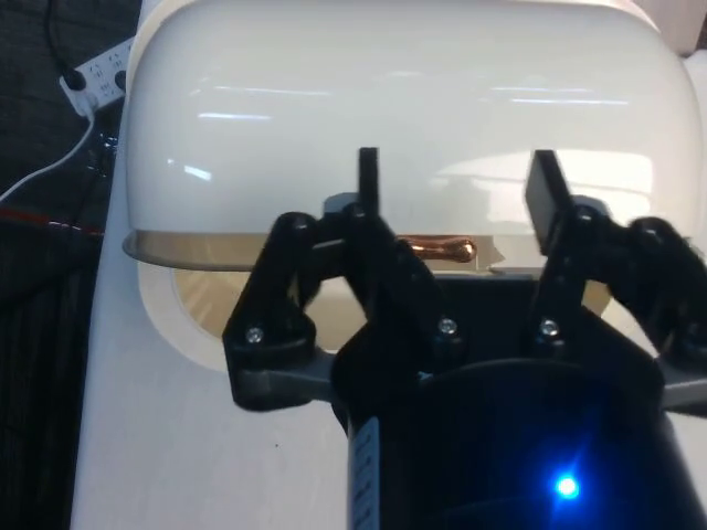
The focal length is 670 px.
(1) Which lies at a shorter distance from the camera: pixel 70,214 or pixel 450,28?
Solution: pixel 450,28
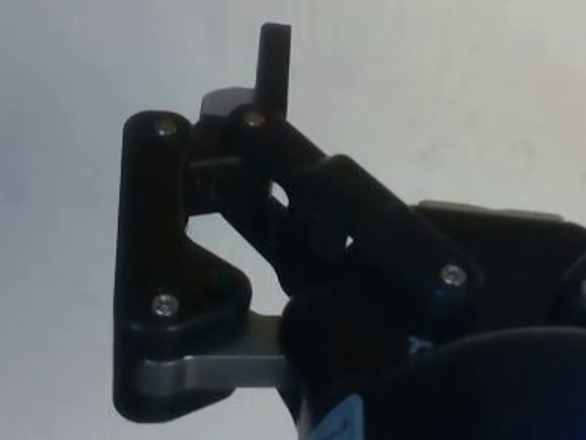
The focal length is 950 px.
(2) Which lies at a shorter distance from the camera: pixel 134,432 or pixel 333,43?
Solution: pixel 333,43
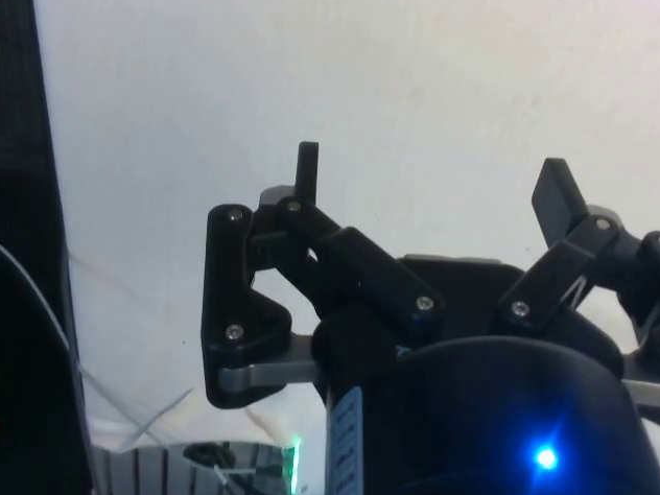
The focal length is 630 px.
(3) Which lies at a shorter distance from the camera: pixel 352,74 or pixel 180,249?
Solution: pixel 352,74
